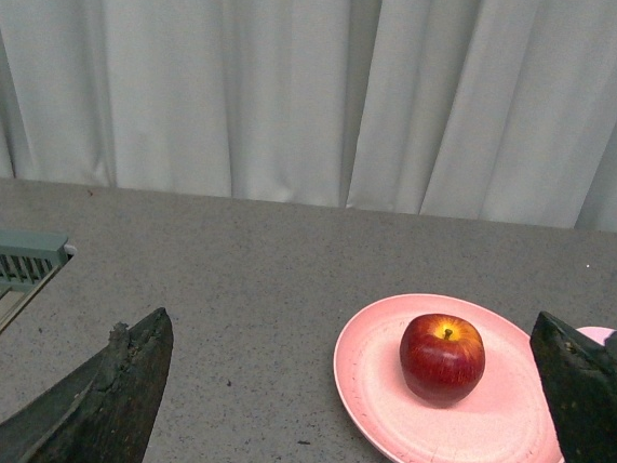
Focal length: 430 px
Question: Let me know the depth of the point at [339, 376]. (in metres)
Answer: 0.407

Question: So how far away from us is the slotted pale green grille in this picture (metres)?
Answer: 0.623

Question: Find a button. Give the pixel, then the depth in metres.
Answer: not in the image

